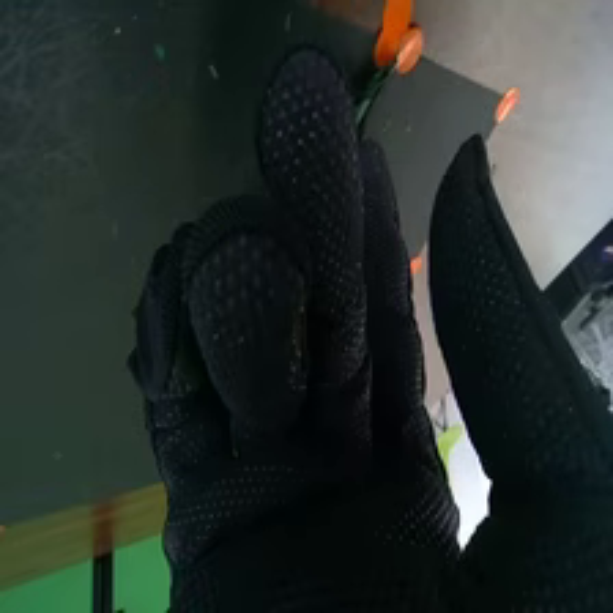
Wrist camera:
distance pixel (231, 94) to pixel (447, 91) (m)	0.12
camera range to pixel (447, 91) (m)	0.18
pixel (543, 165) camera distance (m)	0.25
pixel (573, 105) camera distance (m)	0.23
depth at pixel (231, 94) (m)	0.14
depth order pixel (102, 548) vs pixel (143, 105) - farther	pixel (102, 548)
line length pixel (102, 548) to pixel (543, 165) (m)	0.50
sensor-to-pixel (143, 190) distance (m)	0.15
